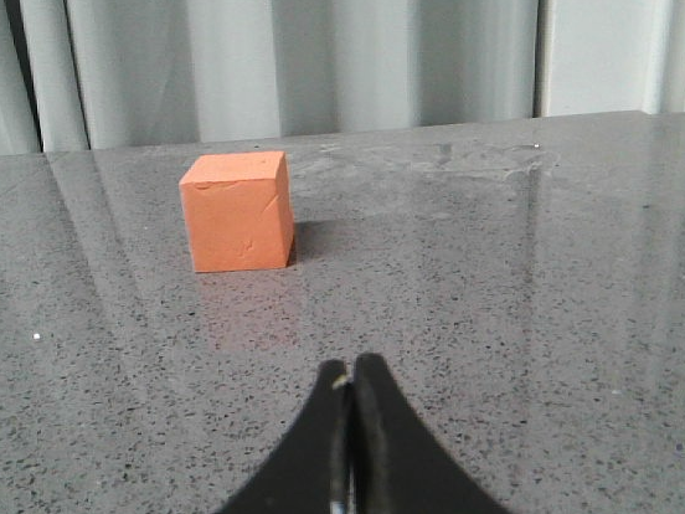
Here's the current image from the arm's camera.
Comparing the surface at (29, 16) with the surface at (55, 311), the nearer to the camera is the surface at (55, 311).
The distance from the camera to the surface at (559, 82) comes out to 698 millimetres.
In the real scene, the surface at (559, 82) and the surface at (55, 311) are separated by 583 millimetres, point to point.
